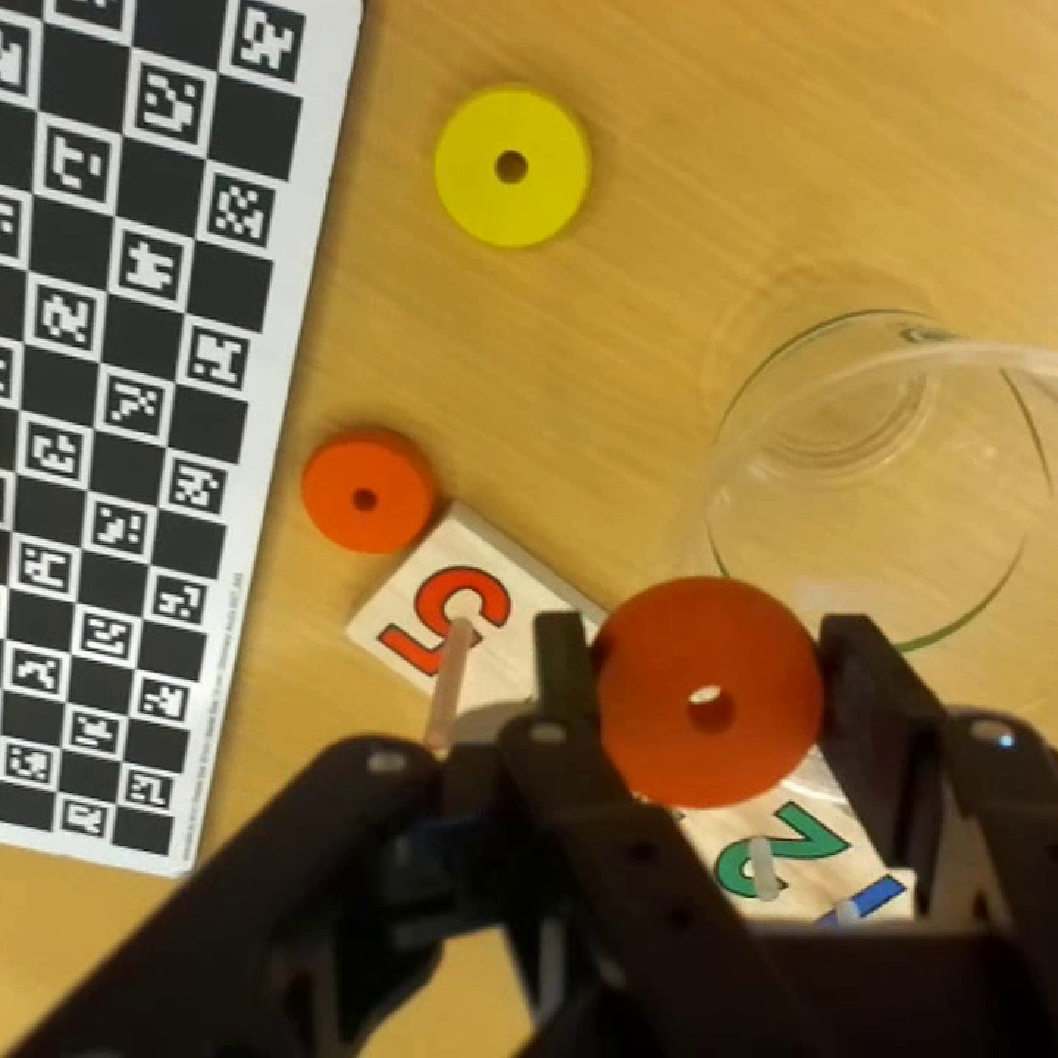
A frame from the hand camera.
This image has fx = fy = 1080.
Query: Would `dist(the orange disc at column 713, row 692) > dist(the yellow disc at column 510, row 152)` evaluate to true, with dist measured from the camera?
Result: no
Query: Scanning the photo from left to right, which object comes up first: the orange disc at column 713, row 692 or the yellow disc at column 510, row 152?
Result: the yellow disc
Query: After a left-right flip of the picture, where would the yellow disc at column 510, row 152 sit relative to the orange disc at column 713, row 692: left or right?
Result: right
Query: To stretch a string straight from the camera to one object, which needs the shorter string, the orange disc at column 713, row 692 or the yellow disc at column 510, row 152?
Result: the orange disc
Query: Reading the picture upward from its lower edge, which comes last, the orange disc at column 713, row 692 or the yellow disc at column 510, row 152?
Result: the yellow disc
